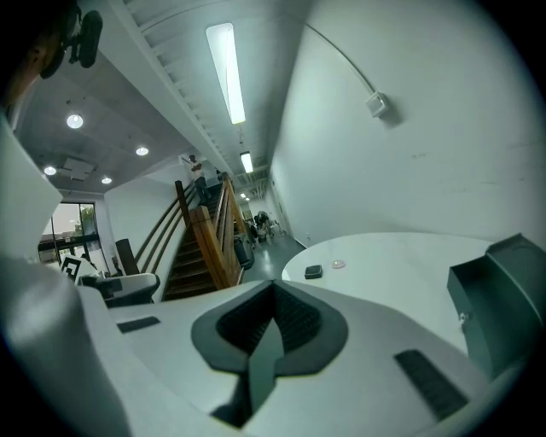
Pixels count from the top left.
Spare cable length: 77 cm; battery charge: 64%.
(1) At what distance from the camera does the spot at pixel (388, 177) appear (m)?
Solution: 0.48 metres
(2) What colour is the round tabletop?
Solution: The round tabletop is white.
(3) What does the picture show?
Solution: A wide-angle indoor view shows a dark gripper over a pale surface, with a round white table, a staircase and a long corridor beyond.
(4) Which of the spot at pixel (190, 259) or the point at pixel (313, 272) is the shorter distance from the camera?
Solution: the point at pixel (313, 272)
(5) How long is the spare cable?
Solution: 77 cm
(6) Compare the depth of the spot at pixel (278, 133) and the spot at pixel (243, 145); which is closer to the camera?
Solution: the spot at pixel (278, 133)
(7) Compare the depth of the spot at pixel (217, 112) and the spot at pixel (155, 203); which is closer to the camera?
Solution: the spot at pixel (217, 112)
